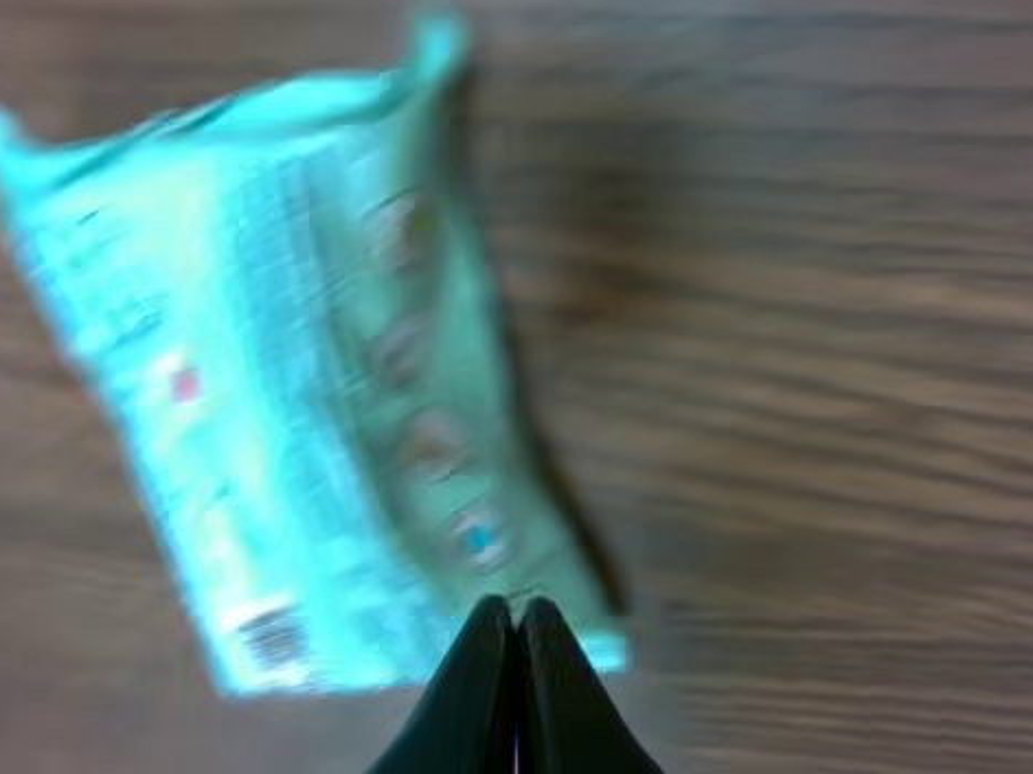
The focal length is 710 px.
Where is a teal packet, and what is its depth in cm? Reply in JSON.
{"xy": [244, 240], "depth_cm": 9.7}
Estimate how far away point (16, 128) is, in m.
0.132
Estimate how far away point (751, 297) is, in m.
0.131
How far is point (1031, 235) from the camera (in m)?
0.124
